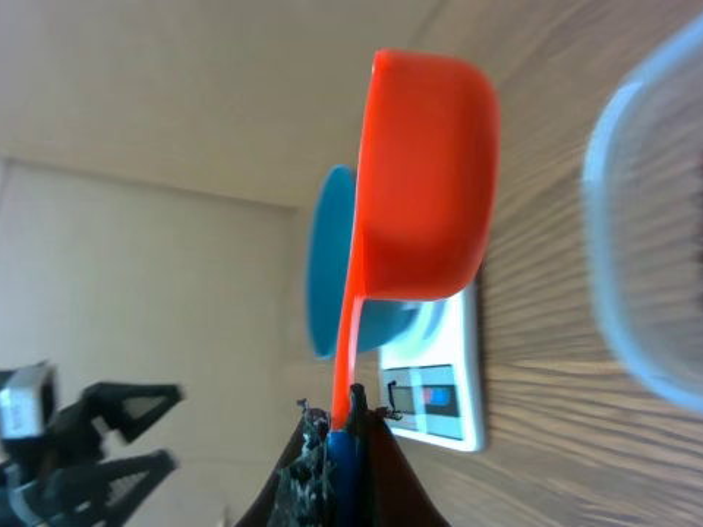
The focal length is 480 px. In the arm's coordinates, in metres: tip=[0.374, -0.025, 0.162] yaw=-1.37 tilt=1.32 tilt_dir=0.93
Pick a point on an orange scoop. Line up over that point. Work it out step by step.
Orange scoop: at (429, 144)
Going straight down, the gripper lands: right of the image
Offset right in the image ~ 0.018 m (measured in the arm's xy plane; from this camera angle, the point appears left of the landing spot)
Offset up in the image ~ 0.061 m
Image right, in the arm's axes = (cos(yaw), sin(yaw)) = (cos(-1.37), sin(-1.37)) = (0.199, -0.980)
Image up, in the arm's axes = (-sin(yaw), cos(yaw)) = (0.980, 0.199)
Move = offset right * image right + offset up * image up = 0.018 * (0.199, -0.980) + 0.061 * (0.980, 0.199) = (0.063, -0.006) m
New position = tip + move = (0.374, -0.025) + (0.063, -0.006) = (0.437, -0.031) m
Length of the move = sqrt(0.063**2 + (-0.006)**2) = 0.063 m
Lined up before moving (within 0.02 m)? 0.063 >= 0.02, so no
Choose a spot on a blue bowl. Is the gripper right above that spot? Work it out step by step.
Blue bowl: at (387, 316)
Going straight down, the gripper lands: right of the image
Offset right in the image ~ -0.225 m
Offset up in the image ~ 0.092 m
Image right, in the arm's axes = (cos(yaw), sin(yaw)) = (cos(-1.37), sin(-1.37)) = (0.199, -0.980)
Image up, in the arm's axes = (-sin(yaw), cos(yaw)) = (0.980, 0.199)
Move = offset right * image right + offset up * image up = -0.225 * (0.199, -0.980) + 0.092 * (0.980, 0.199) = (0.045, 0.239) m
New position = tip + move = (0.374, -0.025) + (0.045, 0.239) = (0.419, 0.214) m
Length of the move = sqrt(0.045**2 + 0.239**2) = 0.243 m
Lined up (within 0.02 m)? 0.243 >= 0.02, so no
